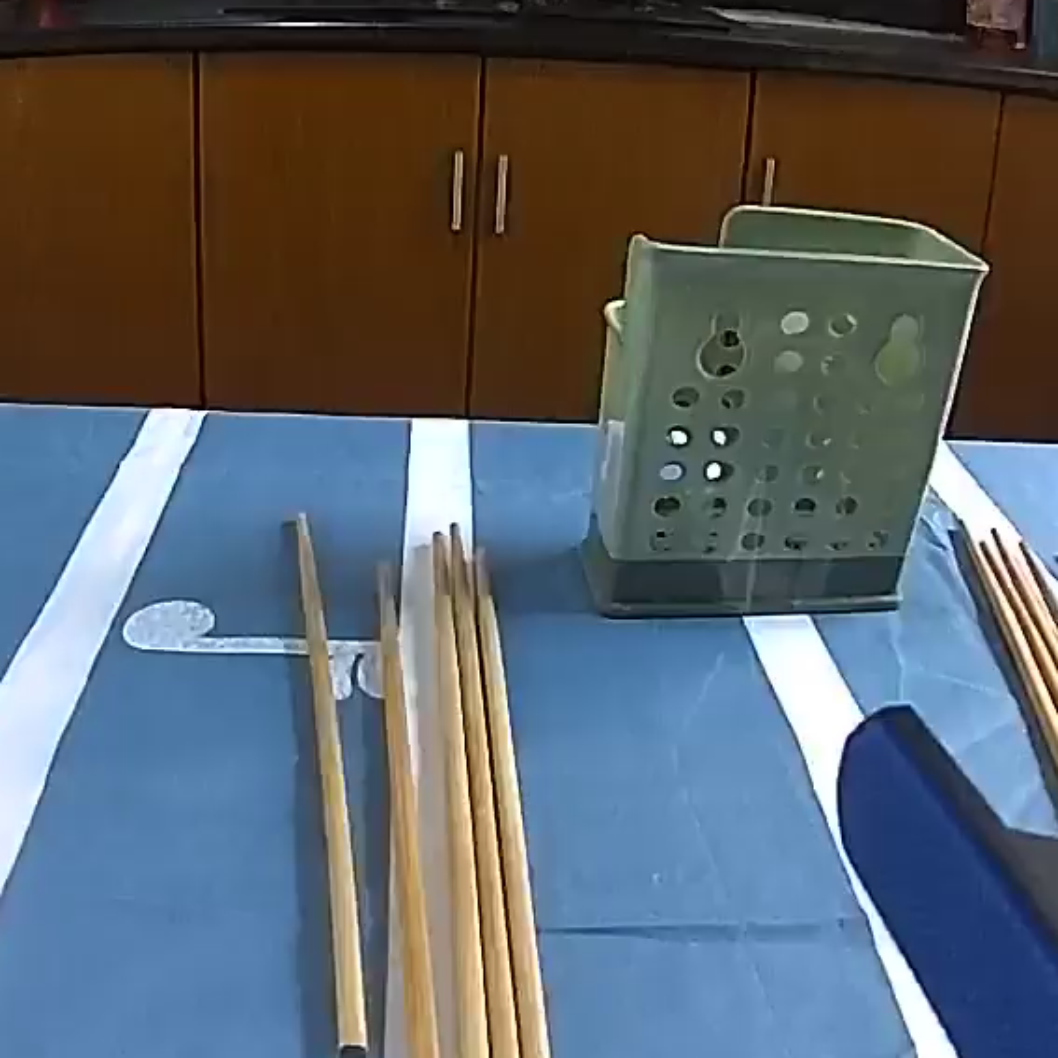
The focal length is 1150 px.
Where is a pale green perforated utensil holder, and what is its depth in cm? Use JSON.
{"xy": [782, 366], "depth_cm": 38.4}
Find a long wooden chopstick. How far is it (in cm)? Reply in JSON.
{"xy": [398, 711], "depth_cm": 36.1}
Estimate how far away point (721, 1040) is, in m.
0.24
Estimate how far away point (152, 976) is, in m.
0.26
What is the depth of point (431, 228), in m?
1.56
